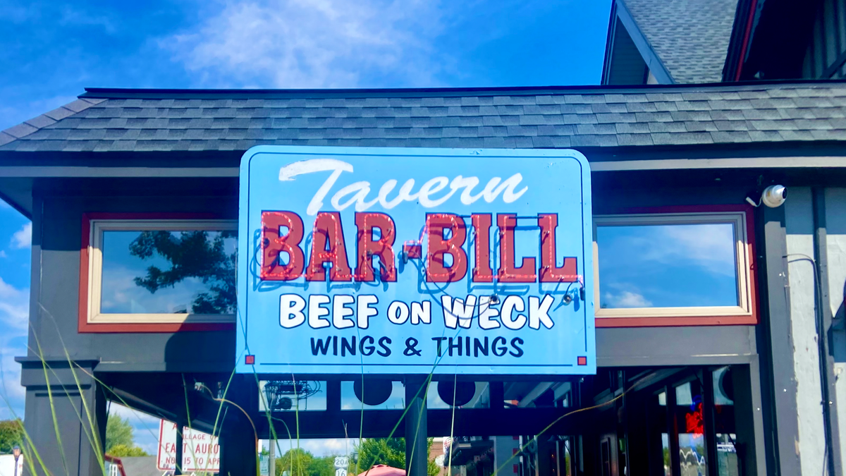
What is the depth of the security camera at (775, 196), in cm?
606.2
